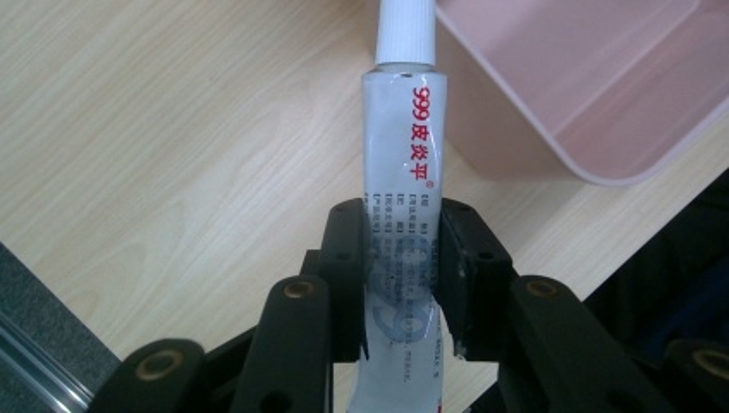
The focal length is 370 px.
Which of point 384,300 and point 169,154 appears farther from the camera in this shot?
point 169,154

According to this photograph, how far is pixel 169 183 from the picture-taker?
261 mm

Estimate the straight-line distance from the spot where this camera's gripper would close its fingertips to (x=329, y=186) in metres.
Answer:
0.15

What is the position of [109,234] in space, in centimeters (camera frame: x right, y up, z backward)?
(-18.1, -2.0, -26.2)

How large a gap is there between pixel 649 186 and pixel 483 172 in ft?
0.43

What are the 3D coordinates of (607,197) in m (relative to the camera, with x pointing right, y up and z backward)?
(0.177, 0.007, -0.270)

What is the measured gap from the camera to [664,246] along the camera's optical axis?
33.3cm

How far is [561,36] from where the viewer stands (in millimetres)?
265

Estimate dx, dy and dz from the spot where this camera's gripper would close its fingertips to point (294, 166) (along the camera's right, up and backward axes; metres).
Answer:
(-0.059, 0.036, -0.148)

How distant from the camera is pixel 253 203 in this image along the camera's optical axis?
263mm

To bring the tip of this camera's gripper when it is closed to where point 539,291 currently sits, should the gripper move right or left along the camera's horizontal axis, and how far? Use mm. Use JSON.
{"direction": "right", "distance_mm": 24}

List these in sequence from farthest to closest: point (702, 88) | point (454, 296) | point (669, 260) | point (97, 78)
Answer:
point (669, 260) > point (97, 78) > point (702, 88) > point (454, 296)

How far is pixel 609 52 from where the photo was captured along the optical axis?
0.27 m

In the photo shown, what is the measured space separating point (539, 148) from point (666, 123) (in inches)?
2.93

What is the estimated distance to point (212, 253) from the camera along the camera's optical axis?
26.4cm

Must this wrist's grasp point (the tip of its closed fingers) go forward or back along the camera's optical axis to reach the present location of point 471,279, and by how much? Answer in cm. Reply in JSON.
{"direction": "back", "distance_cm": 3.8}

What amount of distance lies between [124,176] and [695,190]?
0.41 m

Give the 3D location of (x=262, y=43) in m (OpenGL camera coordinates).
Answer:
(-0.071, 0.112, -0.256)

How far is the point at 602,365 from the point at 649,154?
14.4 cm

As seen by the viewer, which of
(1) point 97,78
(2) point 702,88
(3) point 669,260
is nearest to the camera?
(2) point 702,88

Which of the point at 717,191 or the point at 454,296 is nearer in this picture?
the point at 454,296

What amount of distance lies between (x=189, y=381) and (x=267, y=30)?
254 mm

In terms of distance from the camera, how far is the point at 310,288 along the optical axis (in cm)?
7.1

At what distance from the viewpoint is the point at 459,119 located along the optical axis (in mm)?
208

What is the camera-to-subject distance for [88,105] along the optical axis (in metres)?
0.26

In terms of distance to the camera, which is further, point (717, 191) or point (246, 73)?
point (717, 191)

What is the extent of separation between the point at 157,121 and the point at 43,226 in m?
0.11
